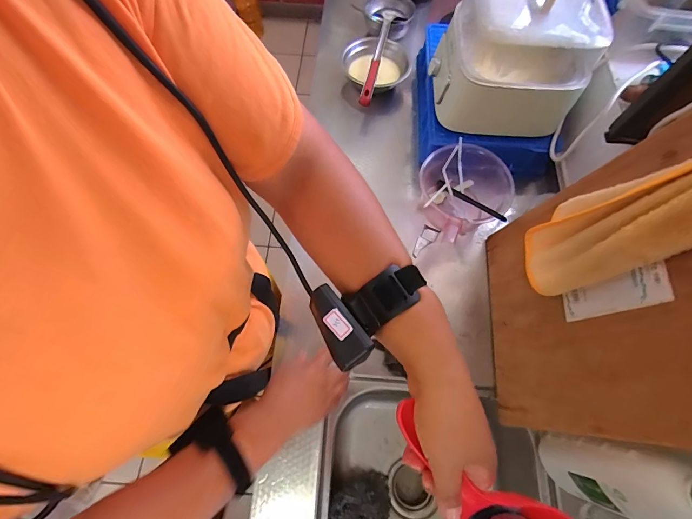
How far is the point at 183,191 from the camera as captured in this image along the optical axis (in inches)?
8.31

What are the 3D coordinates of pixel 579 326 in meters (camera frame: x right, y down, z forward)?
(0.303, 0.087, 0.441)

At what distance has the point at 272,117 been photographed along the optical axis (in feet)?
0.803

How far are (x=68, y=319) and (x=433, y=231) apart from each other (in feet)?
1.944

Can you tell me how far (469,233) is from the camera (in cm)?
67.2

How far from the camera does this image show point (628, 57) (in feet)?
1.930

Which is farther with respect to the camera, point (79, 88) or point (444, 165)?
point (444, 165)

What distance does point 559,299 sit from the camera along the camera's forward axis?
476mm

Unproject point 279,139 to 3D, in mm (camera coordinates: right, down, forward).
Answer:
(-50, -90, 254)

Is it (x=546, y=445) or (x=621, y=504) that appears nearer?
(x=621, y=504)

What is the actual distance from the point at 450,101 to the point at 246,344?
0.574 metres

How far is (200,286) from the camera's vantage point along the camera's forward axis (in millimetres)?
247

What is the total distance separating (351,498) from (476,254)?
0.496 m

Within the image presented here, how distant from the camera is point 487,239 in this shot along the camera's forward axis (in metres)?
0.659

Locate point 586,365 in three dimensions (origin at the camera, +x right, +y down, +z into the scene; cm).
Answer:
(29.6, 13.0, 41.8)

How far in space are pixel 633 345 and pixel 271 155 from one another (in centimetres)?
42.5

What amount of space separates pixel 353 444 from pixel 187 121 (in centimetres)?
65.2

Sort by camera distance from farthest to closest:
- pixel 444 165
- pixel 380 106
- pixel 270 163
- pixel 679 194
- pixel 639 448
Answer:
pixel 380 106
pixel 444 165
pixel 639 448
pixel 679 194
pixel 270 163

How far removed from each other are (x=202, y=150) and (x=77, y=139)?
0.272 ft

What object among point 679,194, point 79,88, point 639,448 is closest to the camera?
point 79,88

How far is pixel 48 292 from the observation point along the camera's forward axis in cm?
16.8

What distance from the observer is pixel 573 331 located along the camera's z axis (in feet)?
1.467

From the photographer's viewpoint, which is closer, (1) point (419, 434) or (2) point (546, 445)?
(1) point (419, 434)
